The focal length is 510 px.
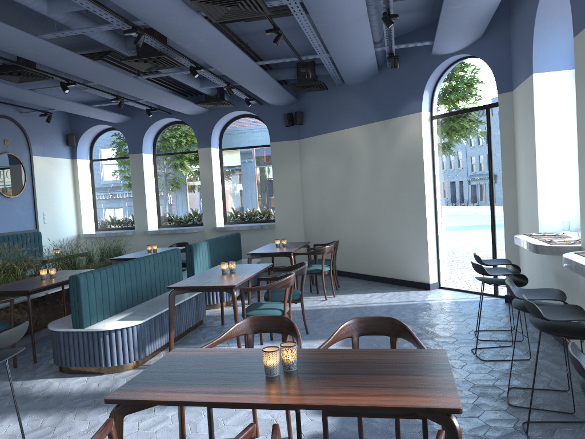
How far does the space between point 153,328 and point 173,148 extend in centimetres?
700

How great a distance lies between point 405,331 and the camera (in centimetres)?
294

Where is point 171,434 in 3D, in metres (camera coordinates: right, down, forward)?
(-0.82, 1.45, 3.42)

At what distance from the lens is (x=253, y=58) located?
8.25m

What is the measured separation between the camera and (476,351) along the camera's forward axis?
462 centimetres

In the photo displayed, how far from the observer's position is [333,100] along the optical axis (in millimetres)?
9275

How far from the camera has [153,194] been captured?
37.7 feet

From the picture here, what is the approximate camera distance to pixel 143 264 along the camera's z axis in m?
5.79

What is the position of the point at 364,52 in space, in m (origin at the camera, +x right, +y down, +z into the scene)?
(0.96, -2.23, 6.76)

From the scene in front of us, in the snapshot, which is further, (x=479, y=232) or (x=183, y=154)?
(x=183, y=154)

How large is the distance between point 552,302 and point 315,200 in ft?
18.0

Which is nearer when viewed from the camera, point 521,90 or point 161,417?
point 161,417

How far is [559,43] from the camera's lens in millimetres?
5225

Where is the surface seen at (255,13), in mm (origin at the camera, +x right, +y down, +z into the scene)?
(-369, -2031, 4996)

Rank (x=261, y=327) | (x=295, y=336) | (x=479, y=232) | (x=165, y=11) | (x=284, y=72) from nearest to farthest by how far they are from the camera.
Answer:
(x=295, y=336) < (x=261, y=327) < (x=165, y=11) < (x=479, y=232) < (x=284, y=72)

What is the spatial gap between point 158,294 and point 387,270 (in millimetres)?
3943

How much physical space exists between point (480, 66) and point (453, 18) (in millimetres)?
1518

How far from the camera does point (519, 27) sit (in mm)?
5785

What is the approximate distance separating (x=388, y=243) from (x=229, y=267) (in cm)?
358

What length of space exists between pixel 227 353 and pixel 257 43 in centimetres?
608

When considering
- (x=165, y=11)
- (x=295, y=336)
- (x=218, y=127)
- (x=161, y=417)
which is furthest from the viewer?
(x=218, y=127)

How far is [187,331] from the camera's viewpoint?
236 inches
